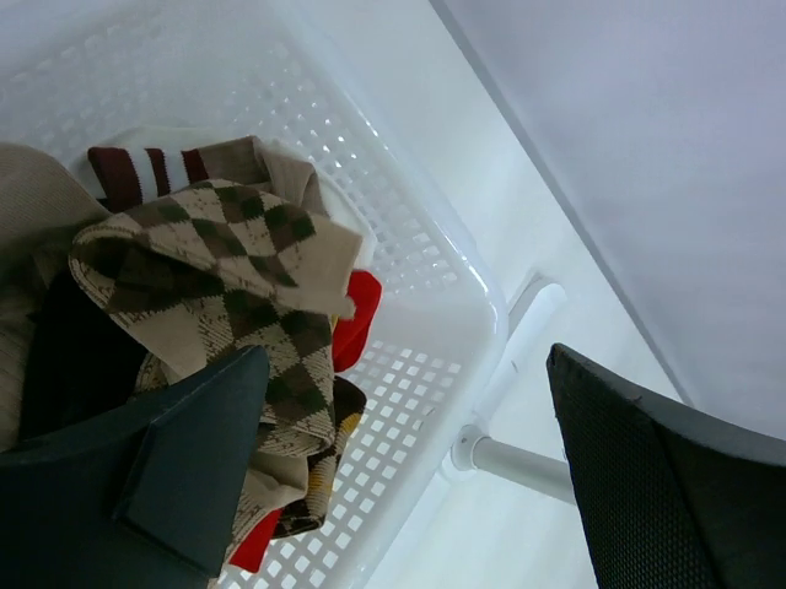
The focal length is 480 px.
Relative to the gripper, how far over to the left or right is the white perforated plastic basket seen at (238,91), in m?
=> Left by 0.085 m.
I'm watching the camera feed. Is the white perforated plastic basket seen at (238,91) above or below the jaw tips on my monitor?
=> Above.
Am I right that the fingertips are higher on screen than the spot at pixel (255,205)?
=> No.
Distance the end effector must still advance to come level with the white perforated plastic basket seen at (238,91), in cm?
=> 15.6 cm.
